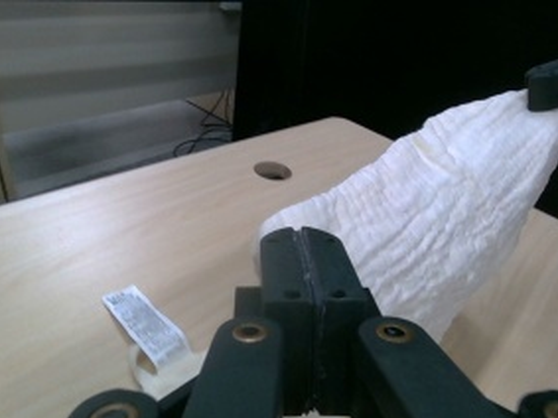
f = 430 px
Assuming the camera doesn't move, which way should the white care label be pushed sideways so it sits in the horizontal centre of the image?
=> right
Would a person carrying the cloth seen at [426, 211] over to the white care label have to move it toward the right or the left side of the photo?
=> left
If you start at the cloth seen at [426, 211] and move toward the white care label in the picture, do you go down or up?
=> down
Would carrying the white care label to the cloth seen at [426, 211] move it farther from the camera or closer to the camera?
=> closer
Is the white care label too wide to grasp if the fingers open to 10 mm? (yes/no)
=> yes
